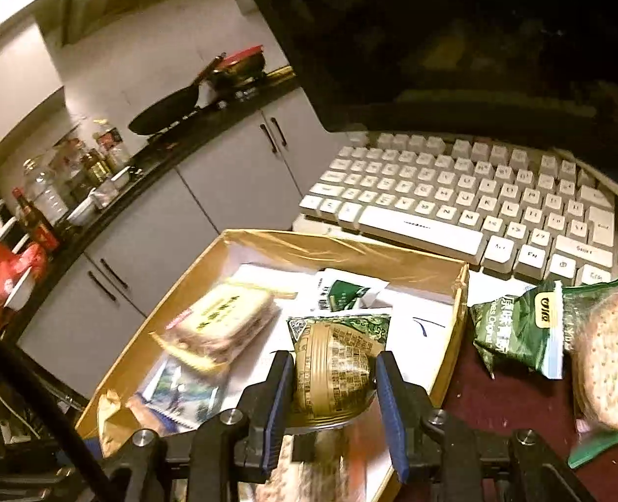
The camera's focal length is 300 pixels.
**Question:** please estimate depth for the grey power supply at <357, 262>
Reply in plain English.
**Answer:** This photo doesn't show any grey power supply.

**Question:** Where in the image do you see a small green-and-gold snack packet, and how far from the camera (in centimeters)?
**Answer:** <333, 366>, 10.6 centimetres

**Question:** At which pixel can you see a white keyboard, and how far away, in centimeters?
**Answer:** <461, 209>, 21.0 centimetres

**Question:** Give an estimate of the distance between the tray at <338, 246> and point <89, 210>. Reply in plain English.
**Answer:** I'd say 90.9 centimetres.

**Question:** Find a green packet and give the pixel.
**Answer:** <520, 332>

